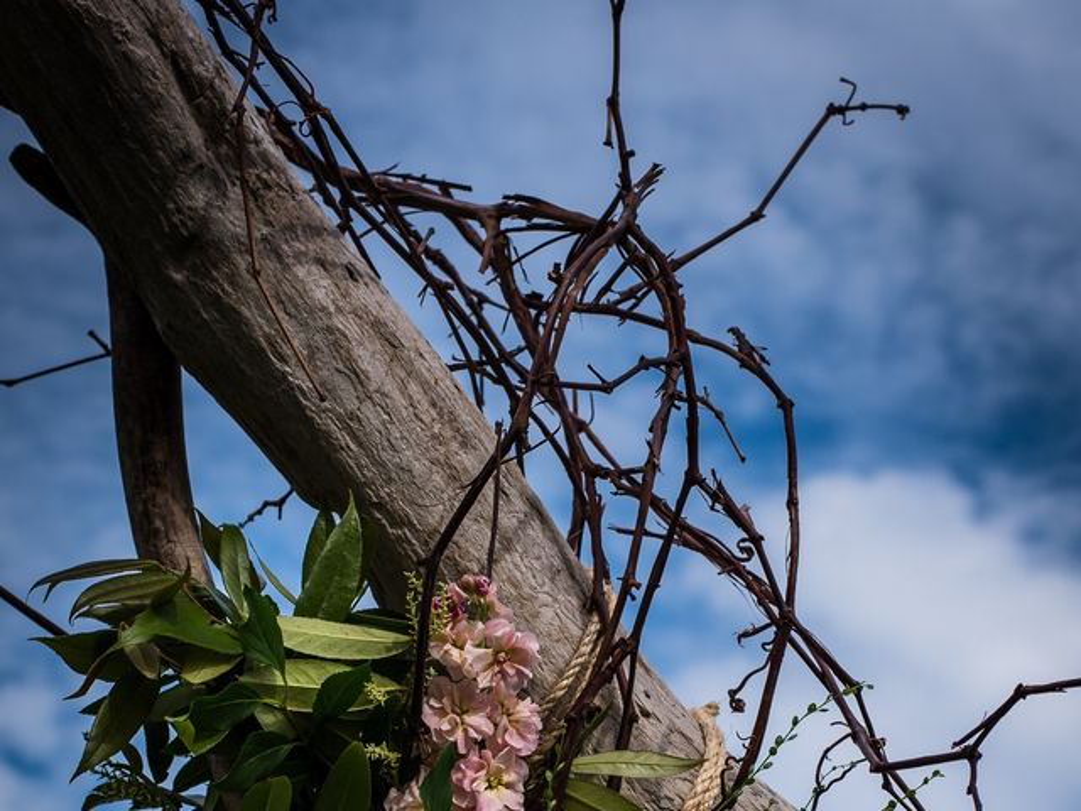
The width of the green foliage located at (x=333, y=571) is three centimetres.
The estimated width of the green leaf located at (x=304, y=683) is three centimetres.
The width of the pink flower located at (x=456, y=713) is four centimetres.
